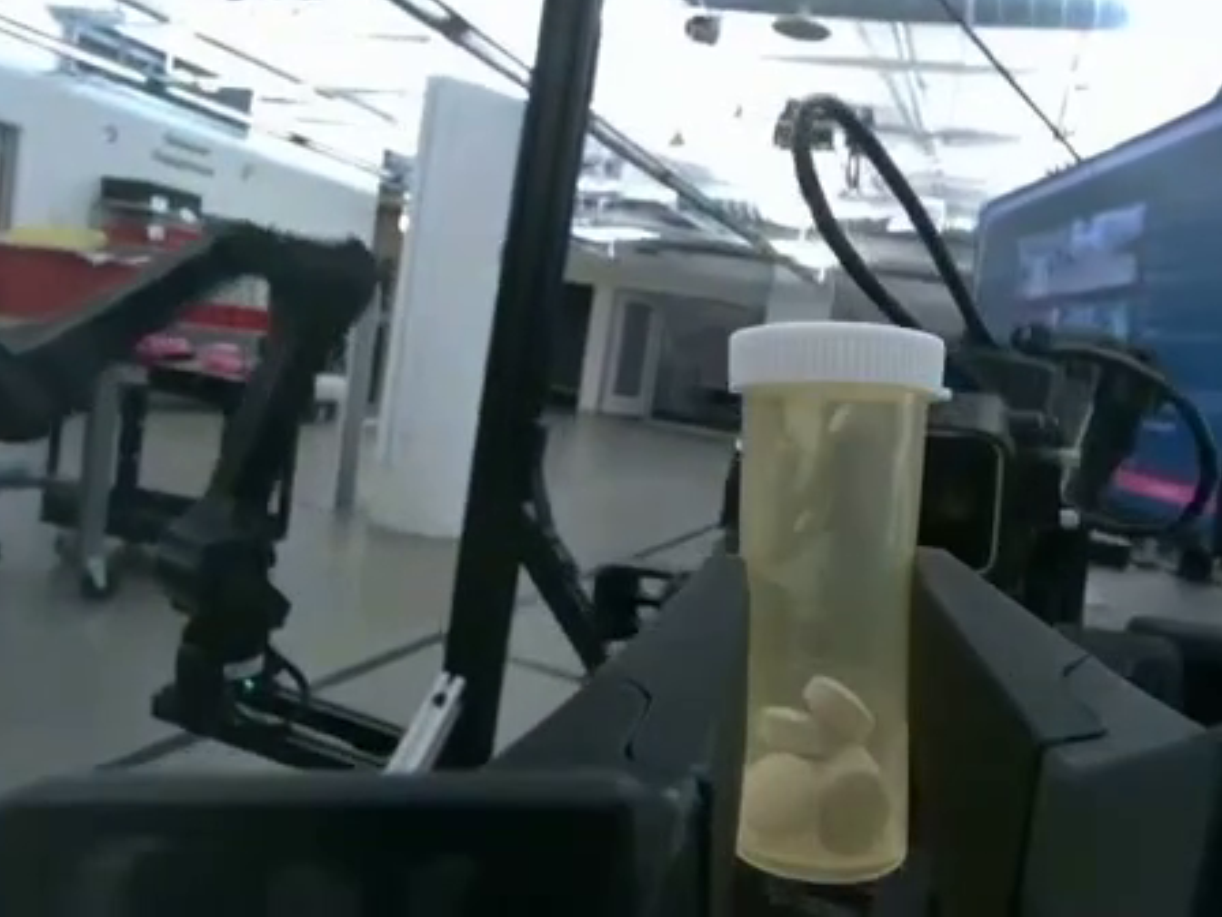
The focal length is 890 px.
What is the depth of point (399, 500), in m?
4.402
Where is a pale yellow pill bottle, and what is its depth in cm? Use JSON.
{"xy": [833, 383], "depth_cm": 9.8}
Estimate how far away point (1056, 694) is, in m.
0.067
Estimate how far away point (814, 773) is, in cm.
9.5
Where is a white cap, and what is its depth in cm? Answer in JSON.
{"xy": [778, 353], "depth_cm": 10.0}
